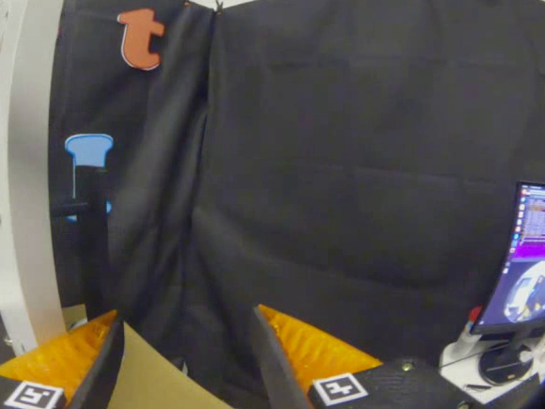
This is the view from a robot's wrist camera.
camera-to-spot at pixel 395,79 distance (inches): 27.9
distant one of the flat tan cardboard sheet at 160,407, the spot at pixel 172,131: spot at pixel 172,131
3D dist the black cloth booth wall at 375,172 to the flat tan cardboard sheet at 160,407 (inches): 32.0
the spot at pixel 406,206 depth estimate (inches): 29.3
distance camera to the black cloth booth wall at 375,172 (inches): 30.7
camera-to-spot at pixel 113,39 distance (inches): 30.1
